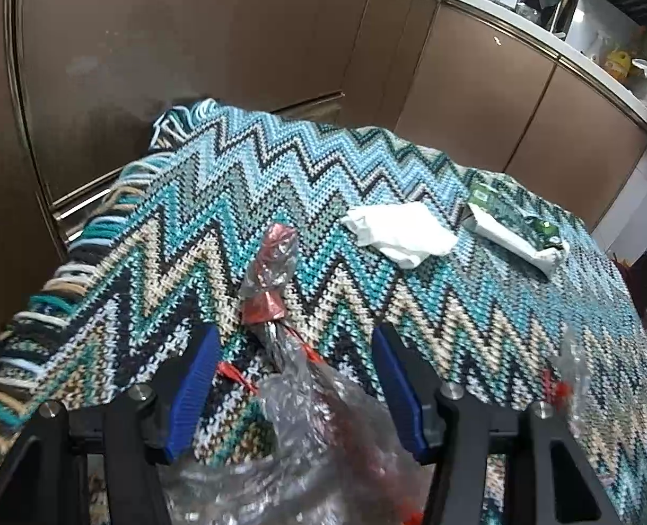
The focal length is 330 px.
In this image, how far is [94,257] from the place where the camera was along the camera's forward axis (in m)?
0.149

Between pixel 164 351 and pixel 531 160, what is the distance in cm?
124.2

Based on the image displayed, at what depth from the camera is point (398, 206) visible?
24.1 cm

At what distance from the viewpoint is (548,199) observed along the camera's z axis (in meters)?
0.998

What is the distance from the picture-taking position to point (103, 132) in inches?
8.78

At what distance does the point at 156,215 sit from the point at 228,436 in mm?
138

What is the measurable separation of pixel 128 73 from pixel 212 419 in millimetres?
274

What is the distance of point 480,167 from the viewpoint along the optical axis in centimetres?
108.7

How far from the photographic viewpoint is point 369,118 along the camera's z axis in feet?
2.755

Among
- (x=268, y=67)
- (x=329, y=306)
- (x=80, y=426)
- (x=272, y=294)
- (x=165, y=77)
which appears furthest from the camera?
(x=268, y=67)

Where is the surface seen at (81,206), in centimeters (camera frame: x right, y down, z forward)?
(-22.3, -4.9, 23.8)

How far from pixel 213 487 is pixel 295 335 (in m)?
0.078

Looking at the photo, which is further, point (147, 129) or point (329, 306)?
point (147, 129)

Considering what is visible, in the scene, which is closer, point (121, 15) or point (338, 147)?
point (121, 15)

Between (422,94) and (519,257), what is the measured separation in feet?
3.250

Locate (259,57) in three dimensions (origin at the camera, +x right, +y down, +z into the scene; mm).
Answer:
(-76, -254, 341)

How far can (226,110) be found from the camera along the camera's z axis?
0.301m

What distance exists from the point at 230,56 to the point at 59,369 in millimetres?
345

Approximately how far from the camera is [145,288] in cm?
14.8

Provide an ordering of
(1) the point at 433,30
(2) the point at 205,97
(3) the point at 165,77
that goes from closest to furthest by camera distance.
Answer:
(3) the point at 165,77 → (2) the point at 205,97 → (1) the point at 433,30

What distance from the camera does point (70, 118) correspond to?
0.184 meters

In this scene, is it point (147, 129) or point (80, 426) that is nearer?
point (80, 426)

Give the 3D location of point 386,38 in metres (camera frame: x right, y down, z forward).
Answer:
(0.164, -0.530, 0.634)
